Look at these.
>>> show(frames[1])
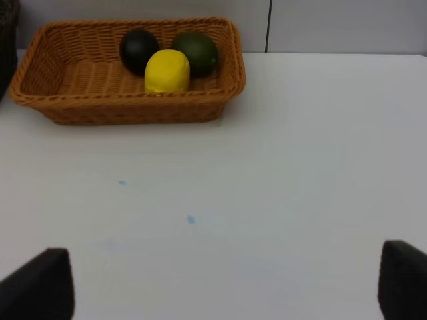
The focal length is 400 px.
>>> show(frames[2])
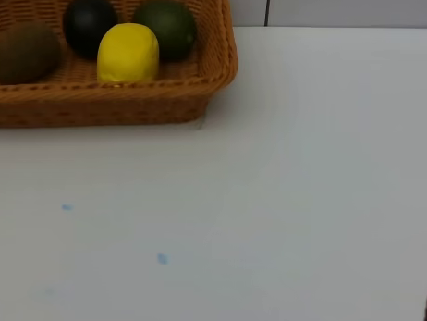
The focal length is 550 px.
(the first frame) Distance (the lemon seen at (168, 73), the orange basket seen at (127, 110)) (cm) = 7.1
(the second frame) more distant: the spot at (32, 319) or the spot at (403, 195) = spot at (403, 195)
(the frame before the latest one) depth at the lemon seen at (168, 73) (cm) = 51.7
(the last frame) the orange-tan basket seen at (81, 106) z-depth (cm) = 50.3
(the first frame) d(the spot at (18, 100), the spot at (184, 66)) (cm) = 20.5
